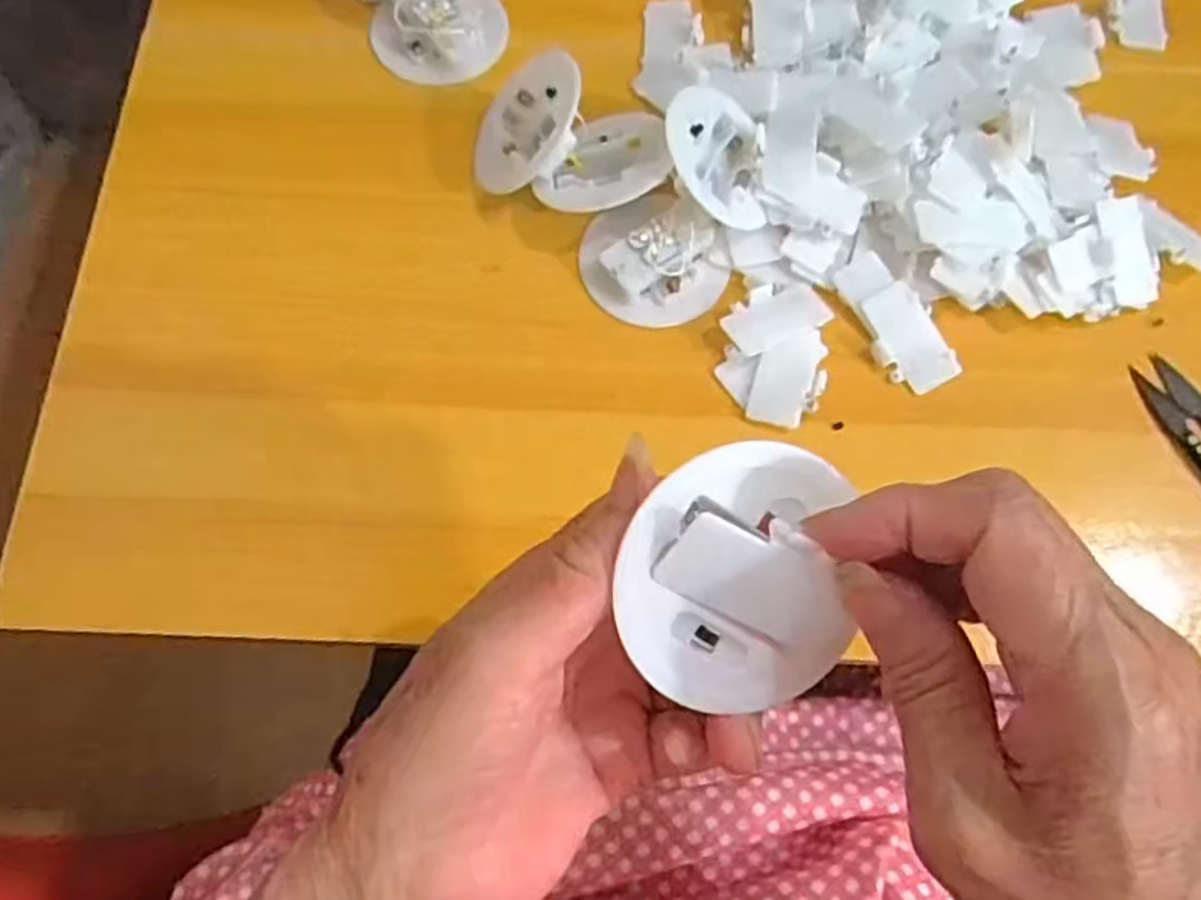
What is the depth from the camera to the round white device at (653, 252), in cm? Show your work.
Edges: (577, 268), (730, 268)
Real size across the line of sight ~ 6.8 cm
Size in the image = 730 - 577 = 153 px
Focal length ~ 900 px
Depth = focal length * real size / size in the image = 900 * 6.8 / 153 = 40.0 cm
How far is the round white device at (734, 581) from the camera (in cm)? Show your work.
Edges: (735, 442), (735, 715)
Real size across the line of sight ~ 6.5 cm
Size in the image = 715 - 442 = 273 px
Depth = focal length * real size / size in the image = 900 * 6.5 / 273 = 21.4 cm
